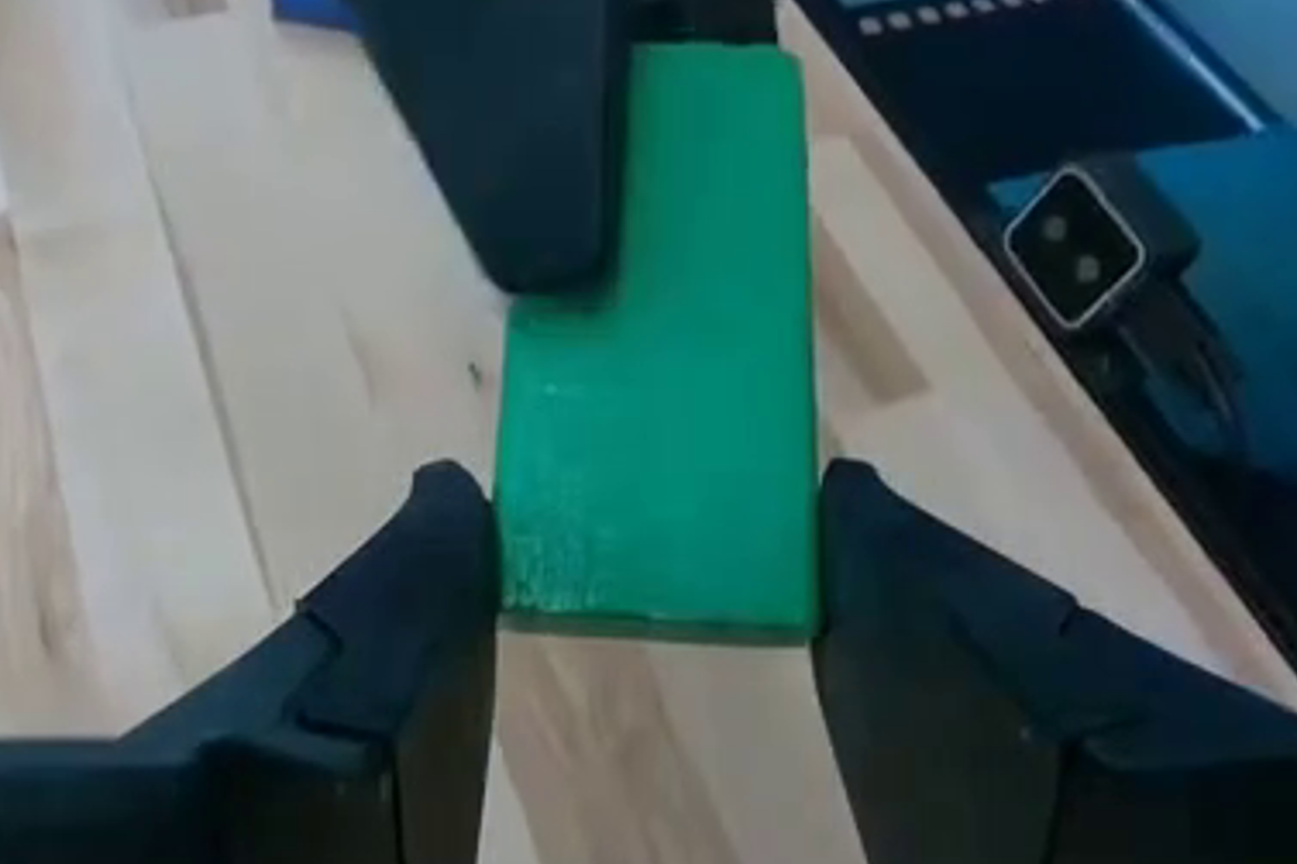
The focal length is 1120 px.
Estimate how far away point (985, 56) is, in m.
1.801
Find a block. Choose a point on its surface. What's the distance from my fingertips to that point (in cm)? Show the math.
Where the fingertips would meet: at (644, 526), depth ≈ 11.0 cm
Block: at (655, 339), depth ≈ 10.5 cm
Forward = object depth - fingertip depth = 10.5 - 11.0 = -0.5 cm
Right of the fingertips ≈ 0.1 cm
Down from the fingertips ≈ -1.8 cm
Straight-line distance = √(forward² + right² + down²) = √((-0.5)² + 0.1² + (-1.8)²) = 1.9 cm
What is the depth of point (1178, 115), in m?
1.800
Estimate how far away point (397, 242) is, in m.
0.365
